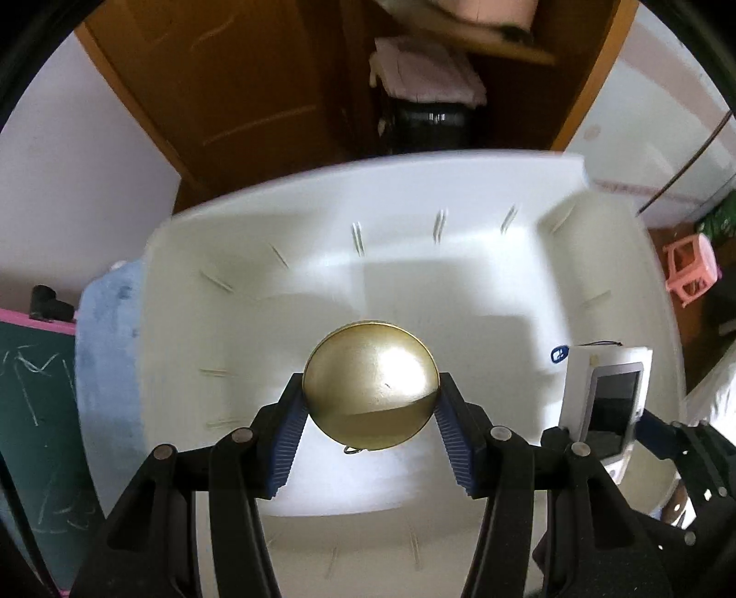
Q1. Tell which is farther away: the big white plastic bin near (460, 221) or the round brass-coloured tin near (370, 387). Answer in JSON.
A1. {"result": "big white plastic bin"}

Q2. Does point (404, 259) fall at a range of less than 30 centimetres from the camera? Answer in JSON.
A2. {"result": true}

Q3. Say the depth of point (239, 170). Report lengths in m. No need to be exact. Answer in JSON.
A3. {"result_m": 1.04}

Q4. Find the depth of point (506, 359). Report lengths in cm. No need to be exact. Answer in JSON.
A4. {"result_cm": 18}

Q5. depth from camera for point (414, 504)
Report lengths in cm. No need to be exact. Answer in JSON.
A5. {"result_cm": 16}

